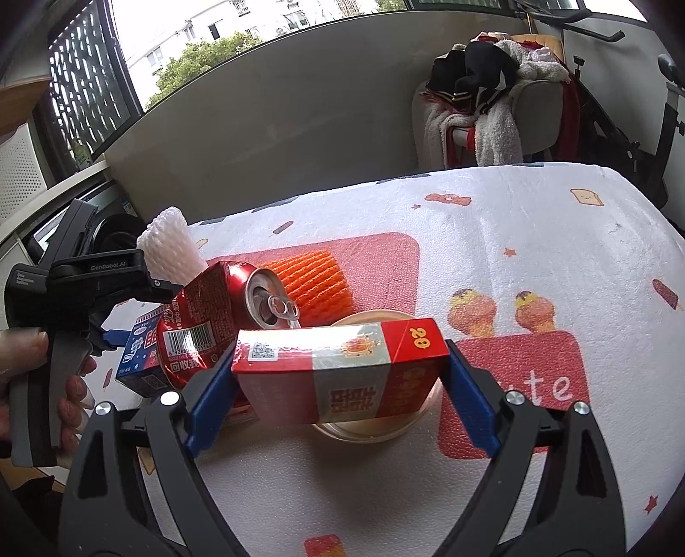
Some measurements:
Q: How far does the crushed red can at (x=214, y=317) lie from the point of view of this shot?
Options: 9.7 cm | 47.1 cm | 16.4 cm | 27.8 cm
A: 16.4 cm
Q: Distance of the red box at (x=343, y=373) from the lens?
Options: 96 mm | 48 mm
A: 96 mm
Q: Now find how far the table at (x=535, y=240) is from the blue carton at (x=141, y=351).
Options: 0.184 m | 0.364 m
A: 0.364 m
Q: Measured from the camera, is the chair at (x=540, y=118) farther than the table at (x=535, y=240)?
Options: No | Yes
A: Yes
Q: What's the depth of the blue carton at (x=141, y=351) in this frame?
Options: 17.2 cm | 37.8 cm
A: 17.2 cm
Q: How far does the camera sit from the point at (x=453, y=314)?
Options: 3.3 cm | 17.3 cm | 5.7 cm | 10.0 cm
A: 17.3 cm
